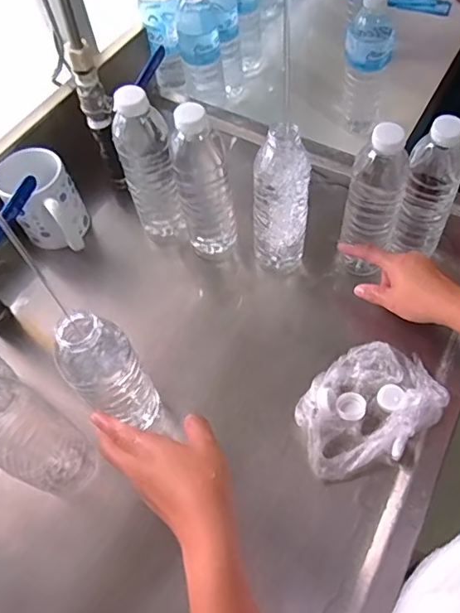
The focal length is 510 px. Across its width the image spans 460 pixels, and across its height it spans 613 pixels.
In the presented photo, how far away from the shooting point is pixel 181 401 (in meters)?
0.583

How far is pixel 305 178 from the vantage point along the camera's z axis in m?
0.526

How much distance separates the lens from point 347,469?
0.521m

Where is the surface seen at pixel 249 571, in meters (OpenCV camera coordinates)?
(0.020, 0.253, 0.487)

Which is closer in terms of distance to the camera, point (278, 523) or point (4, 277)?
point (278, 523)

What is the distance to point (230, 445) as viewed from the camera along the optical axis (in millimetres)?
548

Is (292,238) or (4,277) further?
(4,277)

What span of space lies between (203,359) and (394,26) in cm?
79.6

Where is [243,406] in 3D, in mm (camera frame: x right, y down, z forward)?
(17, 113, 578)

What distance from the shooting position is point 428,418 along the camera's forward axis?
0.533m

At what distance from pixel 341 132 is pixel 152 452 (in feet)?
2.045

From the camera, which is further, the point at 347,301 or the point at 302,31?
the point at 302,31

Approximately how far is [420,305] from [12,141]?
21.54 inches

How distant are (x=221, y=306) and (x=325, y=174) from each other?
25.3cm

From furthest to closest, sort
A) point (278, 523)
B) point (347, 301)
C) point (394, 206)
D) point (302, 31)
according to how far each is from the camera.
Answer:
1. point (302, 31)
2. point (347, 301)
3. point (394, 206)
4. point (278, 523)

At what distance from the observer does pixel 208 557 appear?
368mm

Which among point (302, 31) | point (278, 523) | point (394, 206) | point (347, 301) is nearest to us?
point (278, 523)

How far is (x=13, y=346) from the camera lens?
0.682m

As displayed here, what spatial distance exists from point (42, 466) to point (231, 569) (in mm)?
256

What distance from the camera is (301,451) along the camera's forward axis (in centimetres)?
54.3

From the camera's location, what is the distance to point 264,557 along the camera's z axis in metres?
0.492

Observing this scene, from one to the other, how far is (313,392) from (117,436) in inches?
8.48

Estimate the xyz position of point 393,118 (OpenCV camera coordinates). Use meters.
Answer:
(0.281, -0.321, 0.852)
